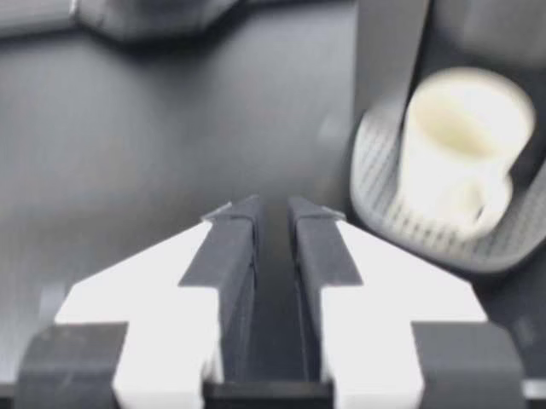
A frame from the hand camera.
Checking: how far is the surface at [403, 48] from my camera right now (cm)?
The camera is 40.3 centimetres from the surface at [403, 48].

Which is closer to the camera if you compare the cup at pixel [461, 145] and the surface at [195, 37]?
Pretty sure it's the cup at pixel [461, 145].

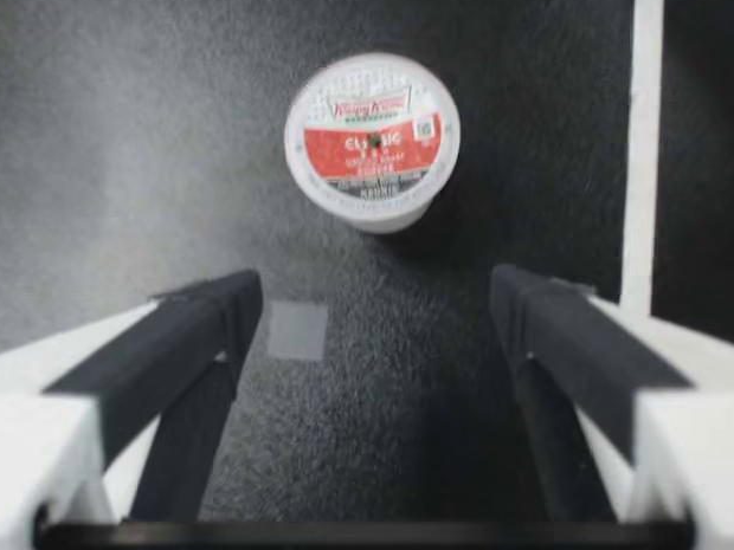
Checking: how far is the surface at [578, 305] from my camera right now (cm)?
The camera is 9.7 centimetres from the surface at [578, 305].

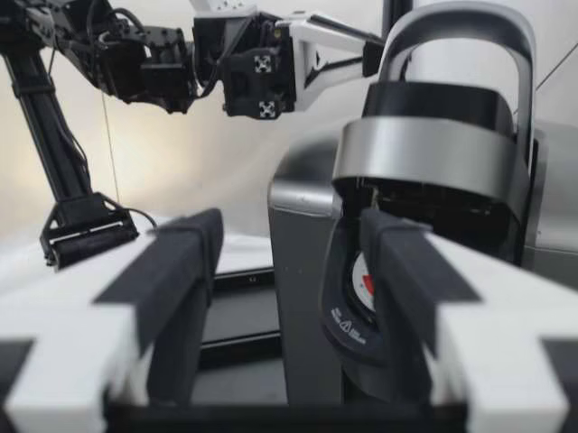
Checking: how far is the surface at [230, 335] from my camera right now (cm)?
The camera is 69.0 centimetres from the surface at [230, 335].

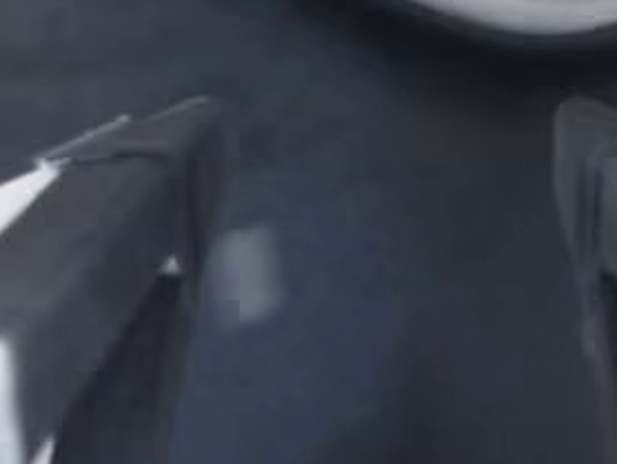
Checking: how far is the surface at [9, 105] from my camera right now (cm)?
The camera is 31.0 centimetres from the surface at [9, 105].

